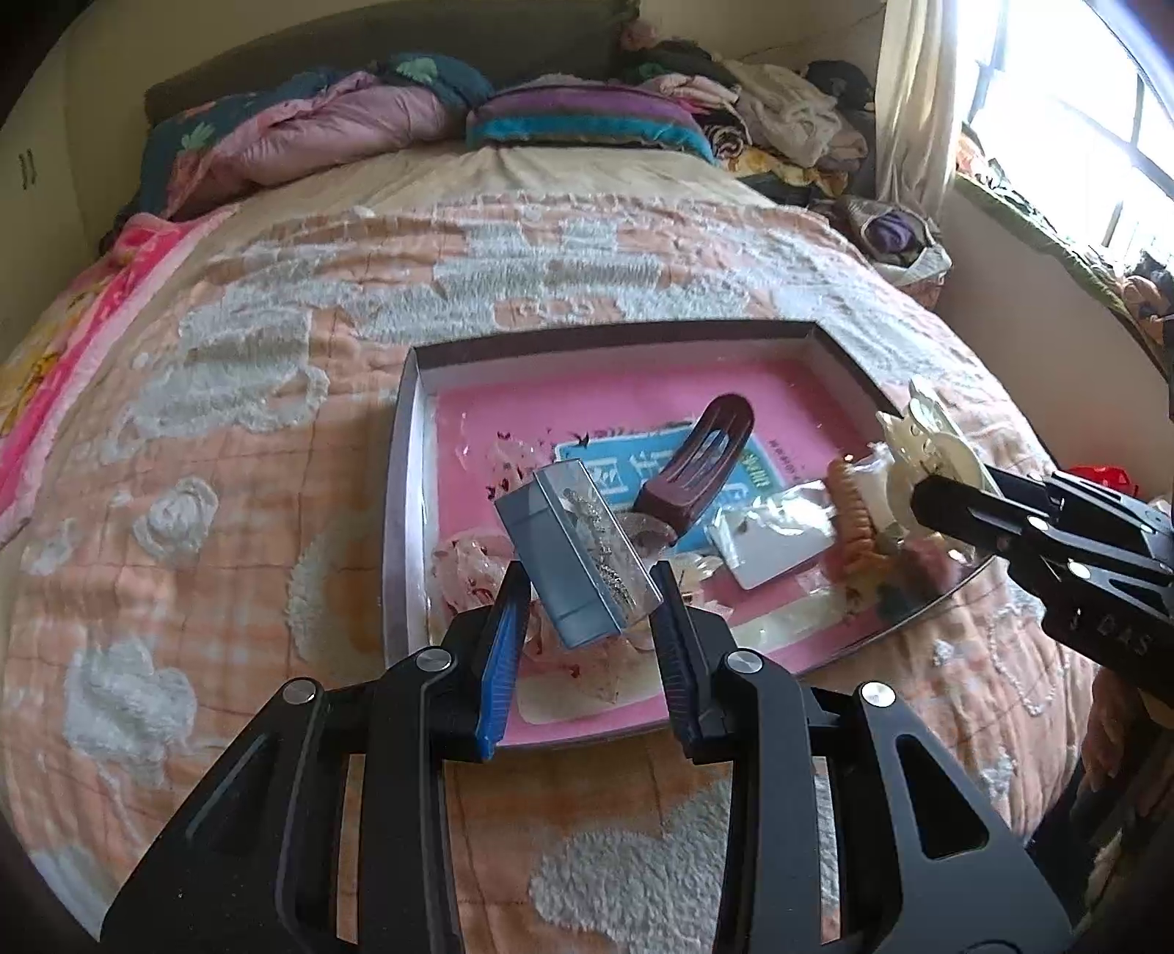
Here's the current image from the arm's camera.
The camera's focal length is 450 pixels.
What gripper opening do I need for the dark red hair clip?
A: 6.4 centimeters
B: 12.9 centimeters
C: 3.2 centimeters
C
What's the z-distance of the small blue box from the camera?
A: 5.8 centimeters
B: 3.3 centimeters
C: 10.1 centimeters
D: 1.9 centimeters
C
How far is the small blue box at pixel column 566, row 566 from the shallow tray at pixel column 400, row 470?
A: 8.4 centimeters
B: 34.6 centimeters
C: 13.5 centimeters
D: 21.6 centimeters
C
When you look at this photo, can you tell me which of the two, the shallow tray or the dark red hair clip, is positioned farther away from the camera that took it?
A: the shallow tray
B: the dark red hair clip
B
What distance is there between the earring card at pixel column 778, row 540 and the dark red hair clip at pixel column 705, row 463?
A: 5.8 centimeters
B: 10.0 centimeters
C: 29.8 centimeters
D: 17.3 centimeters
A
